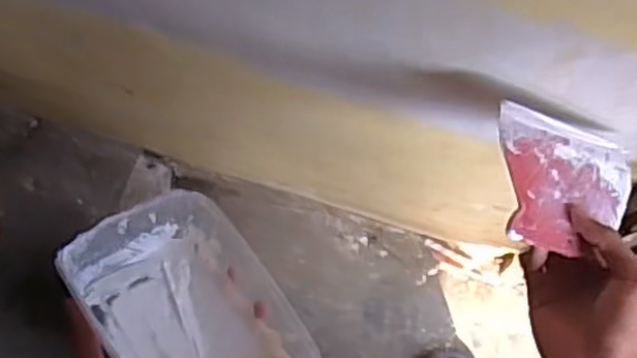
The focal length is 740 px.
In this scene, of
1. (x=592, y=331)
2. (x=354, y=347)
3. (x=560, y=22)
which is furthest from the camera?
(x=354, y=347)

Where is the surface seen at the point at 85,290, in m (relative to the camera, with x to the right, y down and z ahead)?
(-0.161, 0.077, 0.529)

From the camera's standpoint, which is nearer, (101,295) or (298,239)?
(101,295)

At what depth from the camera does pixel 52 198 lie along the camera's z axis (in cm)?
151.9

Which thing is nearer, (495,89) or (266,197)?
(495,89)

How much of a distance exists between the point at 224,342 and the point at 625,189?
317mm

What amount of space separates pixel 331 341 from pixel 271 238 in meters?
0.230

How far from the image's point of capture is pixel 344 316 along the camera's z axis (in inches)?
54.33

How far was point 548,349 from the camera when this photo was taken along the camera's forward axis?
505mm

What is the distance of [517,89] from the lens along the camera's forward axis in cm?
55.2

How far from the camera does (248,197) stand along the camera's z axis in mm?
1428

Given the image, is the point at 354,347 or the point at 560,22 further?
the point at 354,347

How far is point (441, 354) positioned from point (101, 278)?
94.6 centimetres

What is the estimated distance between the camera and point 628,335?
0.476m

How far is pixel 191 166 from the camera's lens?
4.745ft

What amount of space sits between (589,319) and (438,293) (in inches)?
35.79

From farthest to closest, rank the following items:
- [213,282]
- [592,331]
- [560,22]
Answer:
[213,282] → [592,331] → [560,22]

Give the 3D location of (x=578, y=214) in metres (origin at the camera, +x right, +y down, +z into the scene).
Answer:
(0.183, 0.025, 0.509)

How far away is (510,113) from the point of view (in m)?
0.523

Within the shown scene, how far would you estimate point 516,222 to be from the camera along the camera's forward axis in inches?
19.42

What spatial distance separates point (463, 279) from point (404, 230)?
0.481ft

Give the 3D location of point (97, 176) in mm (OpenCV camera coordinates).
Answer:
(-426, -5, 1478)

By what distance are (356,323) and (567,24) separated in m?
1.018
